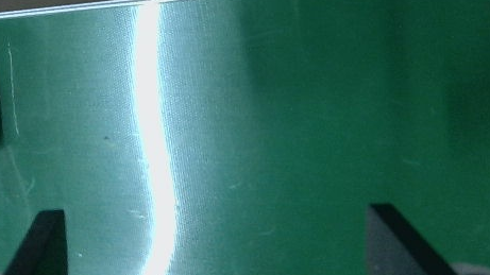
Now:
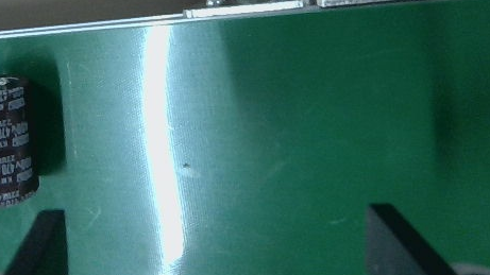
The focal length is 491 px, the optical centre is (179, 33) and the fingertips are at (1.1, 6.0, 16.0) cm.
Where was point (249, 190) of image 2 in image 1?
[246, 173]
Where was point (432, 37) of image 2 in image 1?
[421, 12]
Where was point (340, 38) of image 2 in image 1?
[334, 14]
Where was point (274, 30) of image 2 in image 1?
[271, 6]
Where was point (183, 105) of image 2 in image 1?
[181, 82]
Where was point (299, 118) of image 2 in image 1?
[299, 96]
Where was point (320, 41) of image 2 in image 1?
[314, 17]
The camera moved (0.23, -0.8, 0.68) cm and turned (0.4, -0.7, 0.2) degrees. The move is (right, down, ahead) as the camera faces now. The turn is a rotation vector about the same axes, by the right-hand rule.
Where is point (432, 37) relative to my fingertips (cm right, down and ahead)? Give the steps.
In image 1: (421, 12)
Lens distortion: small
Without the rotation = (421, 12) rotated by (-0.4, 0.7, -0.2) degrees = (428, 14)
Parallax in y = 14 - 37 = -23 px
Pixels from centre = 14 - 33 = -19 px
Depth = (focal length * move down - pixels from centre * move ahead) / parallax = (491 * (-0.8) - (-19) * 0.68) / (-23) = (-392.8 - (-12.92)) / (-23) = -379.88 / (-23) = 16.5 cm
Right of the camera = (x - centre x) * depth / focal length = (432 - 179) * 16.5 / 491 = 8.5 cm
Down from the camera = (y - centre y) * depth / focal length = (37 - 33) * 16.5 / 491 = 0.1 cm
Offset = (right, down, depth) - fingertips = (8.5, 0.1, 16.5) - (1.1, 6.0, 16.0) = (7.4, -5.9, 0.5) cm
Between the fingers? no
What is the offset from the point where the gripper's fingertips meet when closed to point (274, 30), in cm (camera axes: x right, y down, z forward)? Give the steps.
In image 1: (271, 6)
Lens distortion: small
Without the rotation = (271, 6) rotated by (-0.4, 0.7, -0.2) degrees = (277, 9)
Parallax in y = 9 - 30 = -21 px
Pixels from centre = 9 - 33 = -24 px
Depth = (focal length * move down - pixels from centre * move ahead) / parallax = (491 * (-0.8) - (-24) * 0.68) / (-21) = (-392.8 - (-16.32)) / (-21) = -376.48 / (-21) = 17.9 cm
Right of the camera = (x - centre x) * depth / focal length = (274 - 179) * 17.9 / 491 = 3.5 cm
Down from the camera = (y - centre y) * depth / focal length = (30 - 33) * 17.9 / 491 = -0.1 cm
Offset = (right, down, depth) - fingertips = (3.5, -0.1, 17.9) - (1.1, 6.0, 16.0) = (2.4, -6.1, 1.9) cm
Between the fingers? no
